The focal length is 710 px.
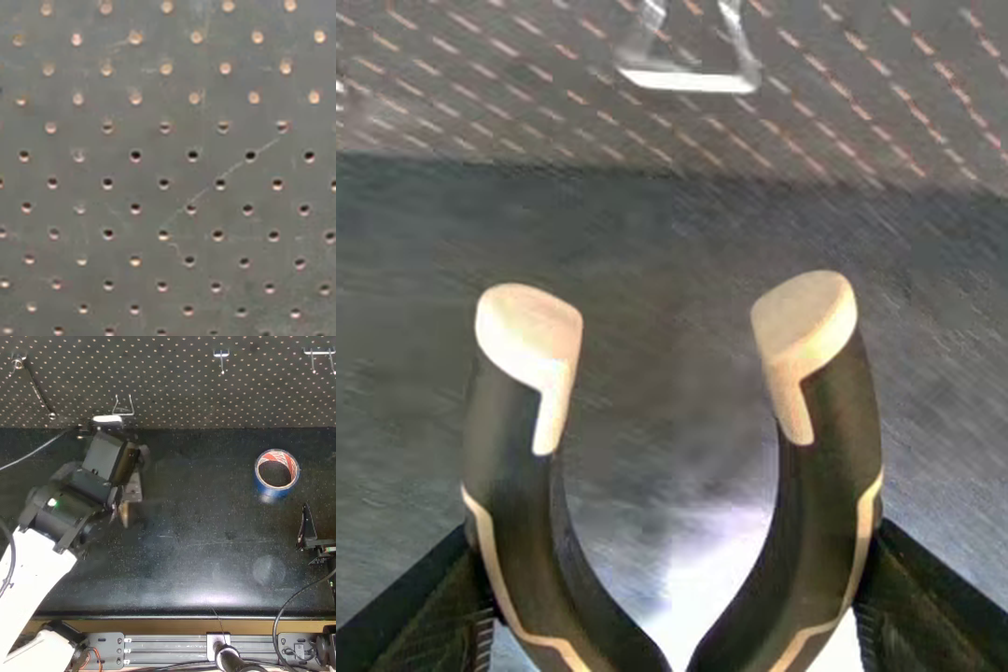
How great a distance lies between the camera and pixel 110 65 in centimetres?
31.3

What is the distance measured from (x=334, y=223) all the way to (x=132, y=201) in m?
0.092

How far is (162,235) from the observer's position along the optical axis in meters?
0.332

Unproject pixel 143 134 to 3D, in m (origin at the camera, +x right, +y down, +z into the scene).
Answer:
(-0.012, -0.014, 0.320)

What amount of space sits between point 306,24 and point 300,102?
32 millimetres

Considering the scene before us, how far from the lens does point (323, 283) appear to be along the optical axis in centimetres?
33.8

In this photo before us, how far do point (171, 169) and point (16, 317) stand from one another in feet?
0.358

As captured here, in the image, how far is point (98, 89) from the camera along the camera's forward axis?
0.315m

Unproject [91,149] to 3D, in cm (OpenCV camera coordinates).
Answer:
(-3.5, -0.8, 32.2)

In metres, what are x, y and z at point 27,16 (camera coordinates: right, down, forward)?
(-0.061, -0.065, 0.307)

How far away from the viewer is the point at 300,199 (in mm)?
327

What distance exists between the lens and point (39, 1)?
306 millimetres

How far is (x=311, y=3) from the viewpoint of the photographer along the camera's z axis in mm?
307

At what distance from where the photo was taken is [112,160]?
32.3cm

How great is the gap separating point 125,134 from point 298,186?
8.0 cm

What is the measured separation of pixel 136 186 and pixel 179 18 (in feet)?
0.247

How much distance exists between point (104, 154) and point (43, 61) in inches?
1.91

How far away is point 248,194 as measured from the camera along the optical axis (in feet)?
1.072
